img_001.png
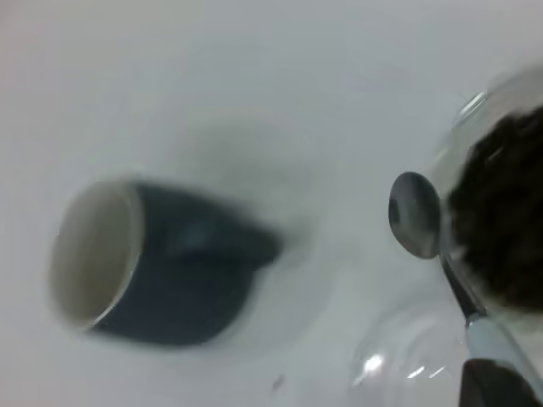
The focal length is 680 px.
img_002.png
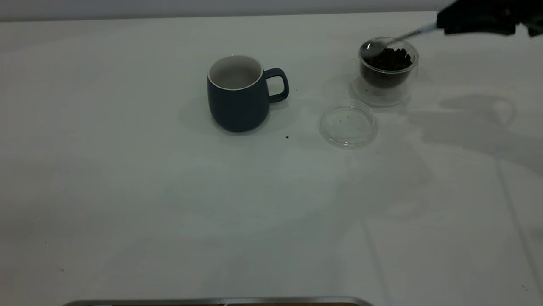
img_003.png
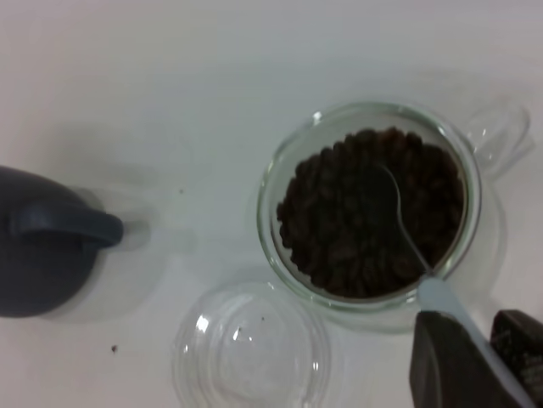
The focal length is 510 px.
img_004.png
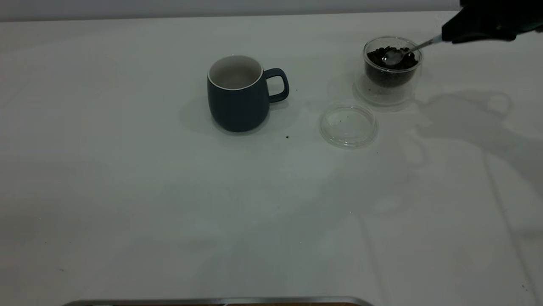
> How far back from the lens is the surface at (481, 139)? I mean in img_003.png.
26.2 cm
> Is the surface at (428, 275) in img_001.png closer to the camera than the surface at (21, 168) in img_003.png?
Yes
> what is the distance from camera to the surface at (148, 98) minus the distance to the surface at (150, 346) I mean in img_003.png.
5.3 cm
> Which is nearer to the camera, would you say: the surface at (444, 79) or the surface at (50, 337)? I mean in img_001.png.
The surface at (444, 79)
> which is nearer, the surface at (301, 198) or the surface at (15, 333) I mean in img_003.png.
The surface at (301, 198)
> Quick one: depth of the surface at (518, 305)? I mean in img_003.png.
23.6 cm
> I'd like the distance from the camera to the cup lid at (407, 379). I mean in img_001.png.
31.6 cm
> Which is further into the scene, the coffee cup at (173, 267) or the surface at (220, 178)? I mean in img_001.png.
The surface at (220, 178)
